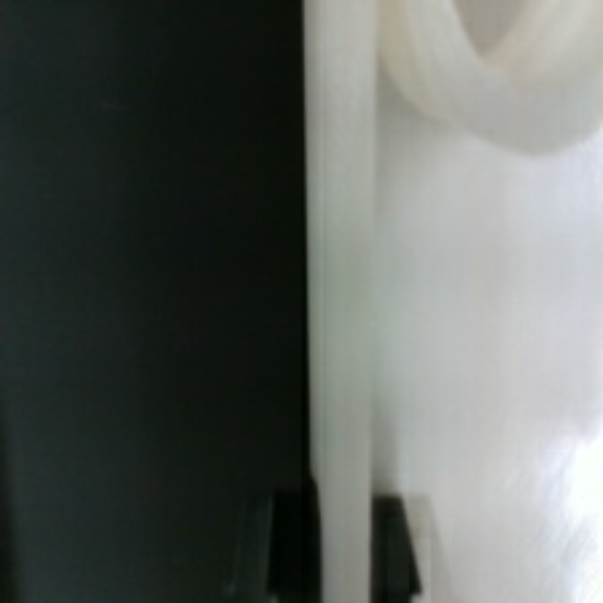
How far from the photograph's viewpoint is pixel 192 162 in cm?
10.4

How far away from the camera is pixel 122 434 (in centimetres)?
11.3

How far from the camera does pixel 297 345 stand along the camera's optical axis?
0.369 feet

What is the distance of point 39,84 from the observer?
3.94 inches

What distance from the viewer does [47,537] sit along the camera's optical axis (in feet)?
0.381

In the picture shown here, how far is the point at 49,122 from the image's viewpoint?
101 millimetres

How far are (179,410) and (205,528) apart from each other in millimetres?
21

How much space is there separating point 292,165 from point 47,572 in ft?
0.303

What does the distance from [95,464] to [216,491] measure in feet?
0.105

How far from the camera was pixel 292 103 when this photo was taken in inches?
4.08

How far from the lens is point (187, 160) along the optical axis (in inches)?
4.09

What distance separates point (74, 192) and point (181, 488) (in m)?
0.051

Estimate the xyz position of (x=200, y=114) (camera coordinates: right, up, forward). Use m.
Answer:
(-0.025, 0.025, 0.103)

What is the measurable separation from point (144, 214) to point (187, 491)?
0.142 ft

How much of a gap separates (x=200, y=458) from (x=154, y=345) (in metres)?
0.021

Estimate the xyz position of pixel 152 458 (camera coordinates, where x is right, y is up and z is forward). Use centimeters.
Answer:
(-4.1, -2.4, 11.4)

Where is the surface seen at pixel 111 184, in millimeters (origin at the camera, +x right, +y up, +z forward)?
(-47, 15, 104)

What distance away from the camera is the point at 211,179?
0.105 meters
